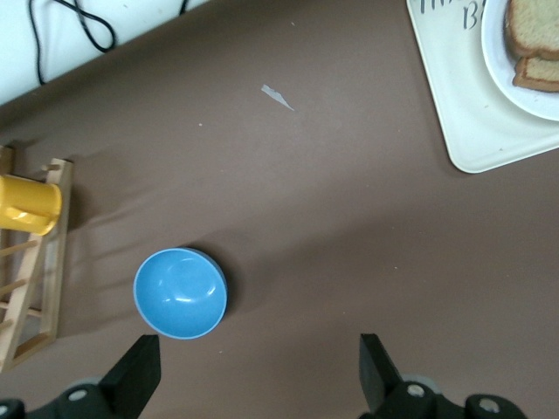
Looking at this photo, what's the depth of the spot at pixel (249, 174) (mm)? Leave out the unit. 486
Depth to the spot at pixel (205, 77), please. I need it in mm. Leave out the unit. 470
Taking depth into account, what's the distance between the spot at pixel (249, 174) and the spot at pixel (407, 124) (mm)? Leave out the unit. 227
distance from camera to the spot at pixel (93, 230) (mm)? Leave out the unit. 526
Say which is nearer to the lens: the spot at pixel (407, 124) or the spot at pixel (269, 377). spot at pixel (407, 124)
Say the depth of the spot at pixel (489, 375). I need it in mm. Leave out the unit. 497
